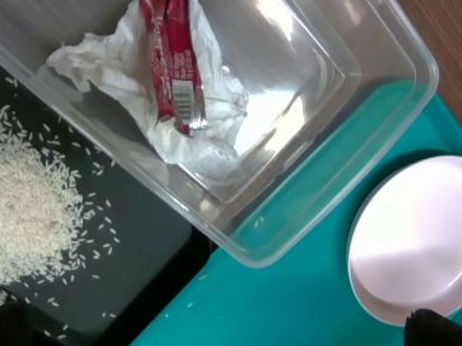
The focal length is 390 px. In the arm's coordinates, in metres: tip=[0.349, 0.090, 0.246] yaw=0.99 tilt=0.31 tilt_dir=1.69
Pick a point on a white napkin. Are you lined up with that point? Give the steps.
White napkin: pixel (104, 63)
Where the gripper would land: (152, 156)
Gap right in the picture ≈ -0.031 m
Gap up in the picture ≈ 0.068 m
Picture right, in the arm's axes = (cos(yaw), sin(yaw)) = (cos(0.99), sin(0.99)) = (0.549, 0.836)
Picture up, in the arm's axes = (-sin(yaw), cos(yaw)) = (-0.836, 0.549)
Move = gap right · picture right + gap up · picture up = -0.031 · (0.549, 0.836) + 0.068 · (-0.836, 0.549) = (-0.074, 0.011) m
Goal = tip + move = (0.349, 0.090) + (-0.074, 0.011) = (0.275, 0.101) m
Length of the move = √((-0.074)² + 0.011²) = 0.075 m
Lined up (within 0.02 m)? 0.075 ≥ 0.02, so no
